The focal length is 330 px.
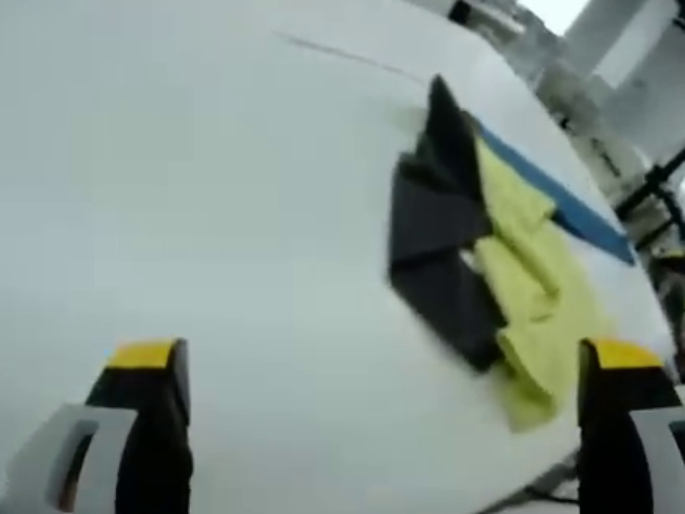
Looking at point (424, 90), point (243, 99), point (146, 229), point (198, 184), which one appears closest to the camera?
point (146, 229)

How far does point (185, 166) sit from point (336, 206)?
13.0cm

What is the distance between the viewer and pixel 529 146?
52.7cm

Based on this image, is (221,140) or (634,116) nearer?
(221,140)

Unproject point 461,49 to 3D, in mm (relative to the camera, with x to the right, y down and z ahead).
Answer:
(312, -549, 722)

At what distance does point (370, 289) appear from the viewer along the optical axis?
0.250 m

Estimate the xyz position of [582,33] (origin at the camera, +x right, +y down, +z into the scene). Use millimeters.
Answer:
(2972, -2693, 2634)

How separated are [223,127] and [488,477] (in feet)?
1.201

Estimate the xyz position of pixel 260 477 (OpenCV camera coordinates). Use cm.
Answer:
(-4.9, 12.7, 15.6)

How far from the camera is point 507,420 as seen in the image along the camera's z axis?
22.6 cm

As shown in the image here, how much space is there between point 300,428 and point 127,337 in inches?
4.49

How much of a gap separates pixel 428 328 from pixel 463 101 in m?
0.445

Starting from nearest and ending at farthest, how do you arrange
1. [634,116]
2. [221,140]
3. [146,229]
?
1. [146,229]
2. [221,140]
3. [634,116]

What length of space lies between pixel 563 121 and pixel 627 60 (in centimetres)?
152.6

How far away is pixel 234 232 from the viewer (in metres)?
0.230

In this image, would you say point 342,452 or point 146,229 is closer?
point 342,452

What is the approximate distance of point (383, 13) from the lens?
640mm

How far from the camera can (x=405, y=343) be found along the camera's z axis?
0.773 ft

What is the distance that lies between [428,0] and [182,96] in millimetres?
2347

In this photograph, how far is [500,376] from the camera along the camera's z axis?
247 mm

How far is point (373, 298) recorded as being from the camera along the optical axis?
0.246 meters

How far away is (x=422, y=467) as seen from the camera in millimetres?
188

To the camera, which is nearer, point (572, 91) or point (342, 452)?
point (342, 452)
